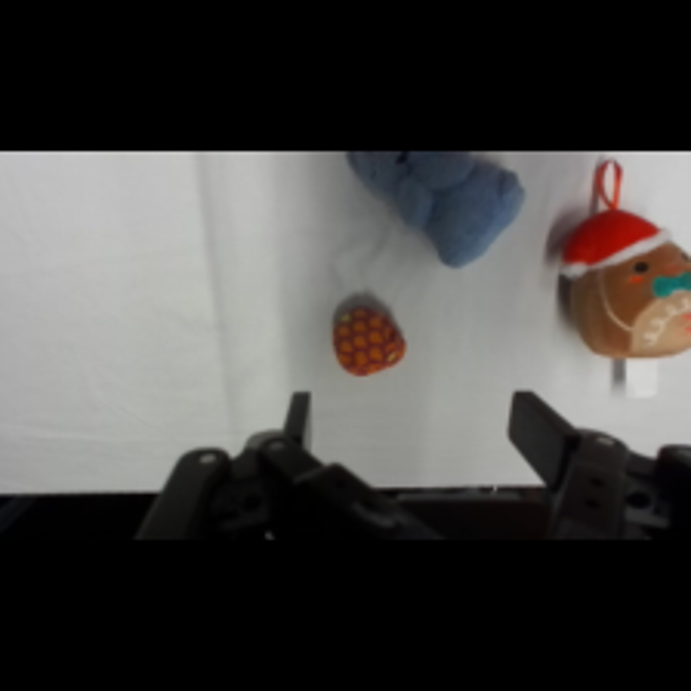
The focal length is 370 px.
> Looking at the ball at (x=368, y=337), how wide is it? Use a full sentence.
The real-world width of the ball at (x=368, y=337) is close to 63 mm.
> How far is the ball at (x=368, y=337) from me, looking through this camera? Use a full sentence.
From the look of it, the ball at (x=368, y=337) is 340 mm from the camera.
